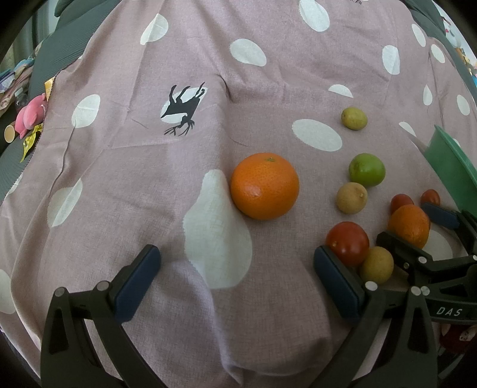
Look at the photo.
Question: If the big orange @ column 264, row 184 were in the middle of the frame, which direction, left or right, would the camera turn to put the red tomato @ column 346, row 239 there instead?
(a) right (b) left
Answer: (a)

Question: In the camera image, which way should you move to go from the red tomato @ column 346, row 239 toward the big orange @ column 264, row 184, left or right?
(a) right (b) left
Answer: (b)

